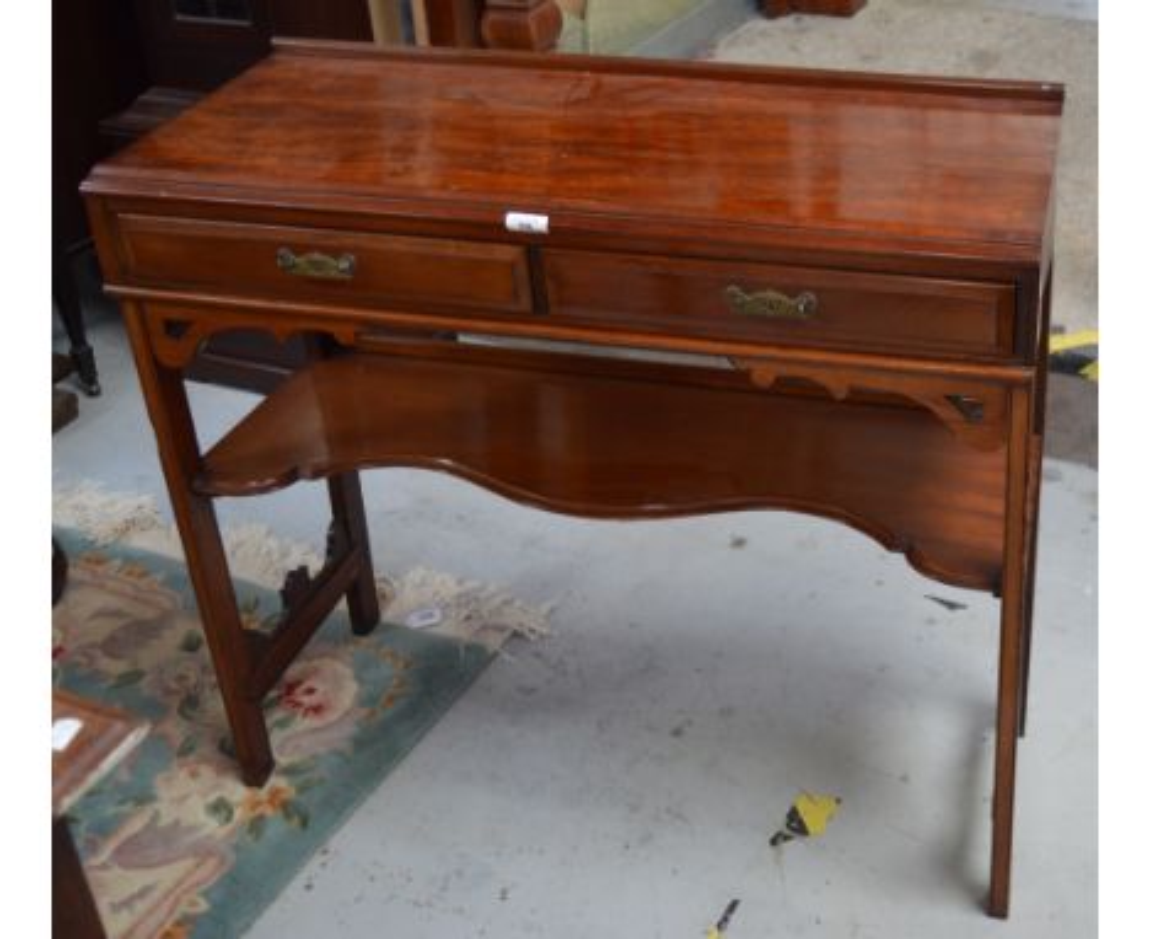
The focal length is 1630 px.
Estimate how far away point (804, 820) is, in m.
2.209
